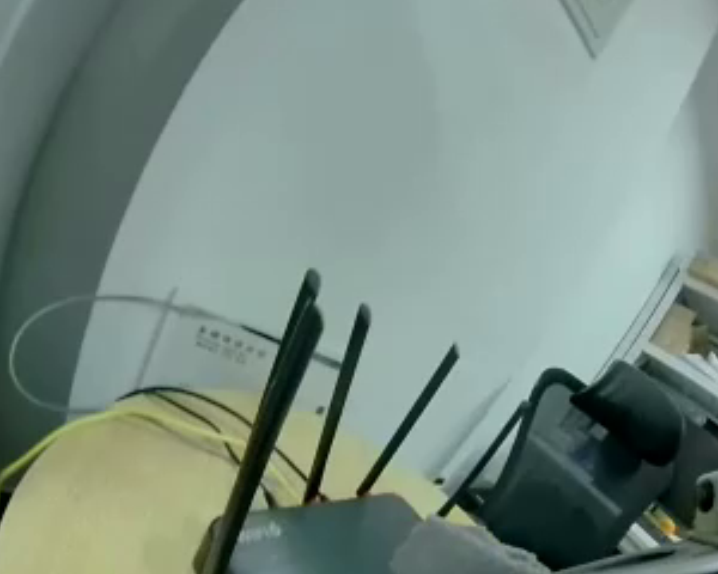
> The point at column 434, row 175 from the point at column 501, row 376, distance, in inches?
22.0
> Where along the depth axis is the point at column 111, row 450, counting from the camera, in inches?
10.5
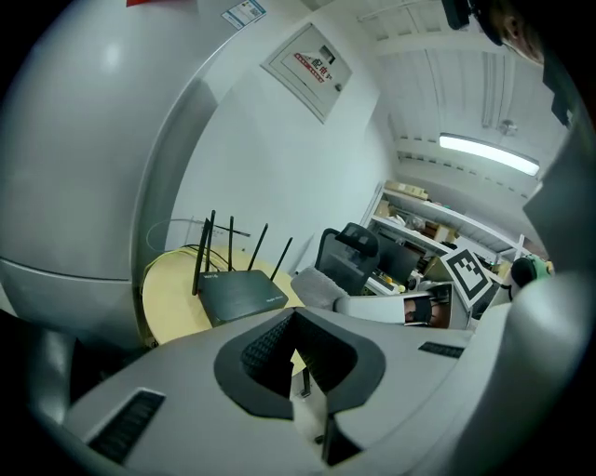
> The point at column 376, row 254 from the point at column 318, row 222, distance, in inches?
20.6
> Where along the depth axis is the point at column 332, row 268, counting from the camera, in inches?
41.4
